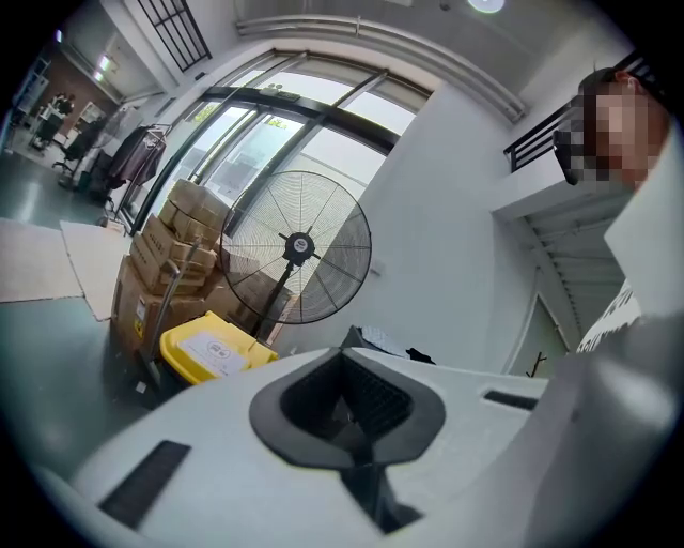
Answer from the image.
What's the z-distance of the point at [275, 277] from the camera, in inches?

33.3

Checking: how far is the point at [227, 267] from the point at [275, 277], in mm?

256

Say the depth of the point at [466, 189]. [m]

1.256

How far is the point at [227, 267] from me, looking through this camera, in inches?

27.6

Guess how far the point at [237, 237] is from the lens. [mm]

726

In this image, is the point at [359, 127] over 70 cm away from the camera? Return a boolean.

true

